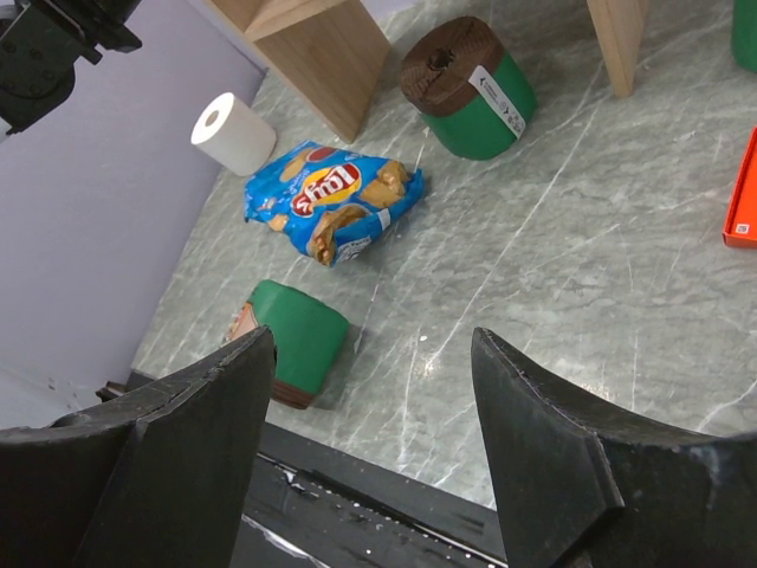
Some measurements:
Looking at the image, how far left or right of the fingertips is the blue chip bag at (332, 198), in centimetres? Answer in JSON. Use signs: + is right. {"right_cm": -6.6}
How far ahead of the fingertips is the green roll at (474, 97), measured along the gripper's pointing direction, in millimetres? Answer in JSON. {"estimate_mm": 361}
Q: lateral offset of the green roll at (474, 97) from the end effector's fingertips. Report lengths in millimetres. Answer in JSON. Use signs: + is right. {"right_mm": 90}
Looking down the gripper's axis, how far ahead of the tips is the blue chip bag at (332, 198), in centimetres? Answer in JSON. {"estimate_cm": 36.6}
